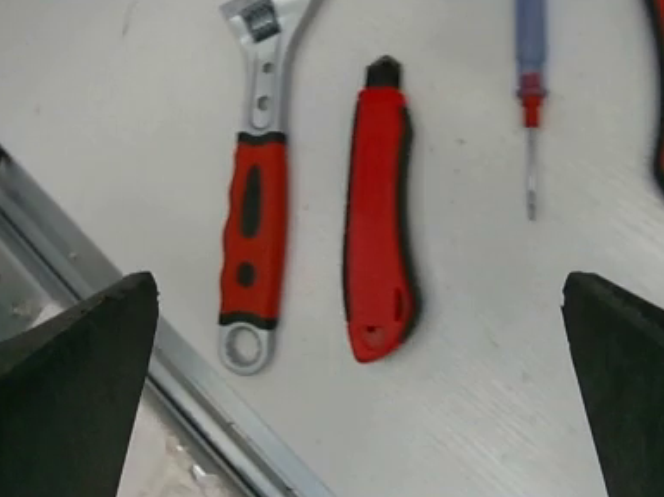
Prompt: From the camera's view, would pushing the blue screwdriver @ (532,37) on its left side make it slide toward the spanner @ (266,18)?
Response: No

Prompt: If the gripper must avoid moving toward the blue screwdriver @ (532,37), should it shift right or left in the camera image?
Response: Left

